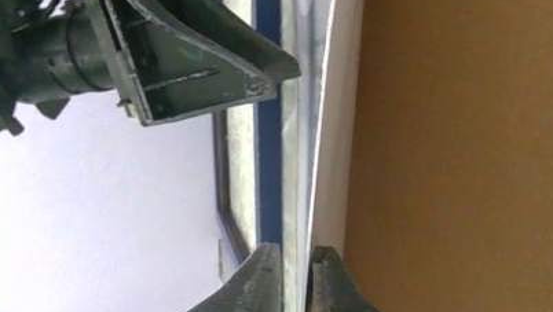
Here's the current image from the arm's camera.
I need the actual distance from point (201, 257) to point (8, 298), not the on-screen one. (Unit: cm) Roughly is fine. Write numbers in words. Twenty-nine centimetres
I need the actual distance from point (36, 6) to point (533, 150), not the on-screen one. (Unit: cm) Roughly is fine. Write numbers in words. Thirty-six centimetres
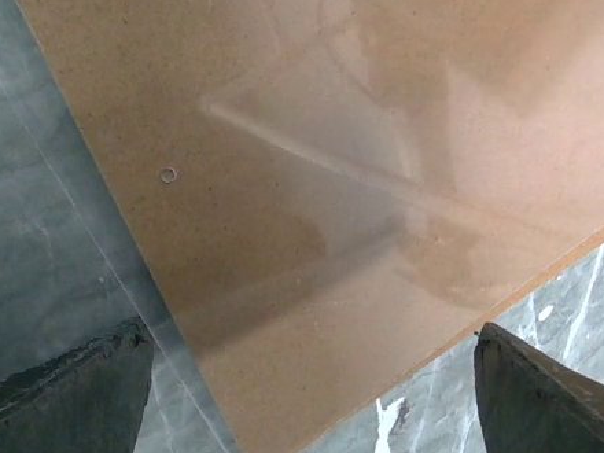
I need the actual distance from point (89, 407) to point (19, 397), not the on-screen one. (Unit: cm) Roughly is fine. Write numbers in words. Two centimetres
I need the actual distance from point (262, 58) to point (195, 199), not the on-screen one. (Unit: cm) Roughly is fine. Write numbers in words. Four centimetres
